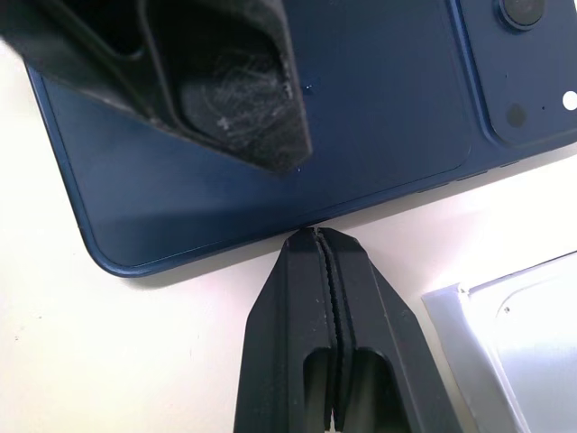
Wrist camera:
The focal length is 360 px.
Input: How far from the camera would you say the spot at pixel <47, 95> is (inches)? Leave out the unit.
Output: 3.4
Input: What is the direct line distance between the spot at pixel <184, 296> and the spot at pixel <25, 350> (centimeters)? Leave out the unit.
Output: 4.4
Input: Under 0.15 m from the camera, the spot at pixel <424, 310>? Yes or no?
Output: Yes.
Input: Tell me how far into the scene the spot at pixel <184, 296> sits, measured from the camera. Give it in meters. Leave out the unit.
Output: 0.096
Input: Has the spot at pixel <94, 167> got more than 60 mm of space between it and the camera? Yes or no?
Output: Yes.
